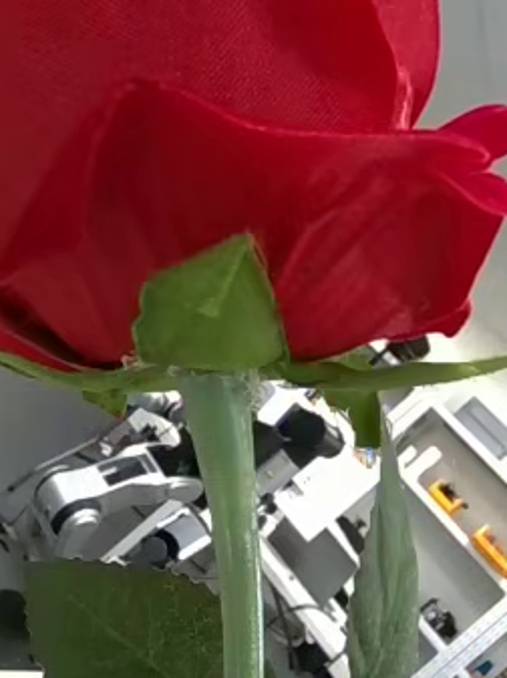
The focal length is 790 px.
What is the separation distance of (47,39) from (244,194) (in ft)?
0.088

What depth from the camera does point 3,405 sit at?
162.10 inches

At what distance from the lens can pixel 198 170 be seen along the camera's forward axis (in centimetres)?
8.4

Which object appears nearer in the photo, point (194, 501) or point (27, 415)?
point (194, 501)

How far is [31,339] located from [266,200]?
0.117ft

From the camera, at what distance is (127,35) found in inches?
3.33

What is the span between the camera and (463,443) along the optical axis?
555.7cm

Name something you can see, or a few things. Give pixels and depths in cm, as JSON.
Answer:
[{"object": "red flowers", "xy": [143, 61], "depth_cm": 8.5}]

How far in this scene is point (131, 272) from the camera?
0.091m

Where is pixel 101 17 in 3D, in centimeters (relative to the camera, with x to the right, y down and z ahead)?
(-1.6, -3.4, 8.4)

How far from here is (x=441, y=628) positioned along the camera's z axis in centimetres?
511.9

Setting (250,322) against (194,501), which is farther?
(194,501)

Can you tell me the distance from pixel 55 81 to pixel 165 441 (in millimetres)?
2341

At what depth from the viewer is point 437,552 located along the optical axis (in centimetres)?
532.5

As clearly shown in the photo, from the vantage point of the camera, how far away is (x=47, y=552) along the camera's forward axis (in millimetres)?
2147

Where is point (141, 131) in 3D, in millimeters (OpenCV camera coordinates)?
(-12, -22, 83)

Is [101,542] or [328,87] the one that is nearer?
[328,87]
